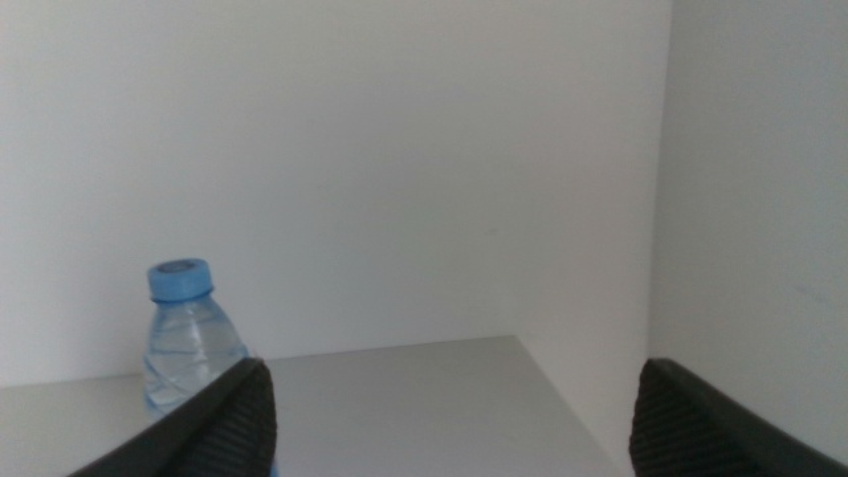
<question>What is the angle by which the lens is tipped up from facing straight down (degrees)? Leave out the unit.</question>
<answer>74</answer>
